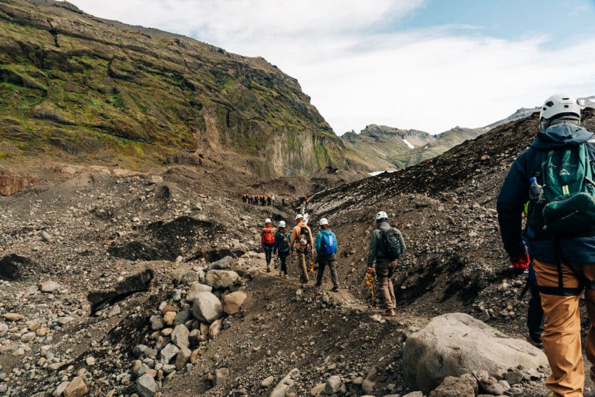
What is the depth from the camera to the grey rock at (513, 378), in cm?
392.4
